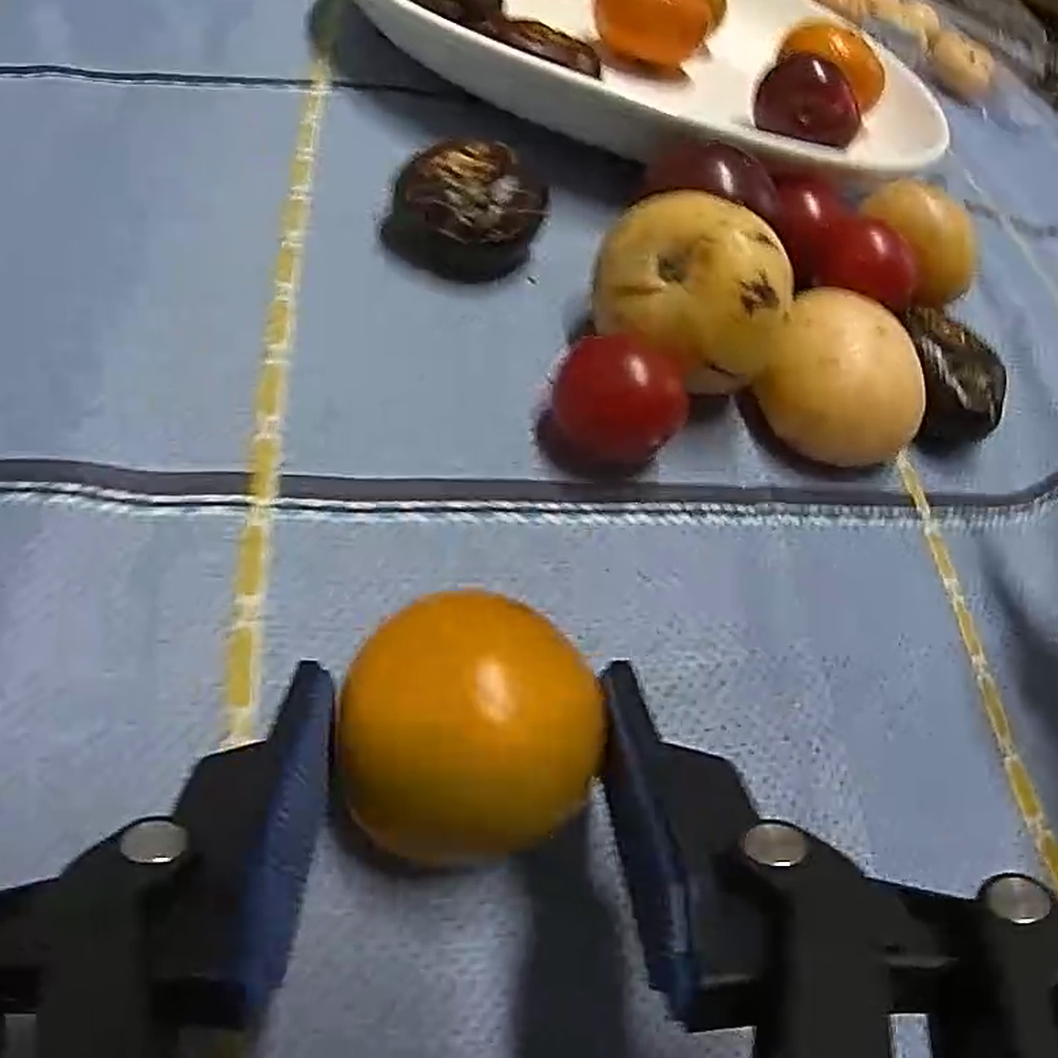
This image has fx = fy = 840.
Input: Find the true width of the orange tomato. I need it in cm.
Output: My estimate is 3.5 centimetres.
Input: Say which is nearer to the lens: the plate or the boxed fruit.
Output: The plate is in front.
